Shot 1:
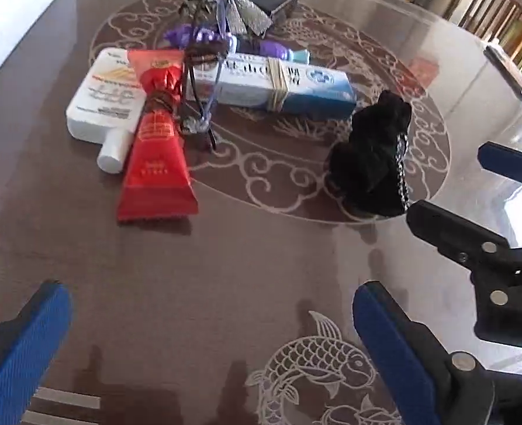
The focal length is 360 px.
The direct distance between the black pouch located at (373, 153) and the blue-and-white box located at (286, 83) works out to 87 millimetres.
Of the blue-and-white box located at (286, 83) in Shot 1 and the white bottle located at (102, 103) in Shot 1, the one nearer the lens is the white bottle.
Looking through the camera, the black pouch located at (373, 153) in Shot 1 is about 236 millimetres away.
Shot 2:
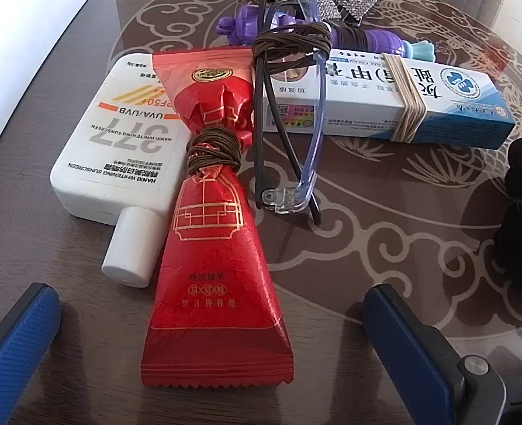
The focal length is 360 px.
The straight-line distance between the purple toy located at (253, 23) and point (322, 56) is 46 millimetres.
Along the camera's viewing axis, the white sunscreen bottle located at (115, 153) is 122 millimetres out.
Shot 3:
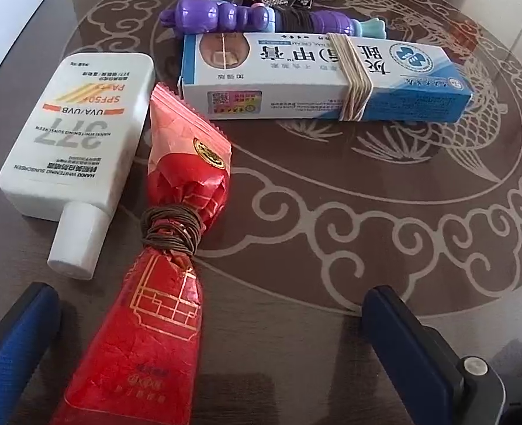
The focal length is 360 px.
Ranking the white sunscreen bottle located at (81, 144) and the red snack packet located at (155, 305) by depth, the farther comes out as the white sunscreen bottle.
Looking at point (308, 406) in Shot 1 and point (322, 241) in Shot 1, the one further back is point (322, 241) in Shot 1.
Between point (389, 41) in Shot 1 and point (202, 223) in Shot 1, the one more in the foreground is point (202, 223) in Shot 1.
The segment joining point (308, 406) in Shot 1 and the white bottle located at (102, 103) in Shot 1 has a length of 225 millimetres.
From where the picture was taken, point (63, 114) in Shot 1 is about 224 millimetres away.
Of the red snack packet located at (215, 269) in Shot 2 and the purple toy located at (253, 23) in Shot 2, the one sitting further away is the purple toy.
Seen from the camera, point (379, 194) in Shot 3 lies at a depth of 147 millimetres.
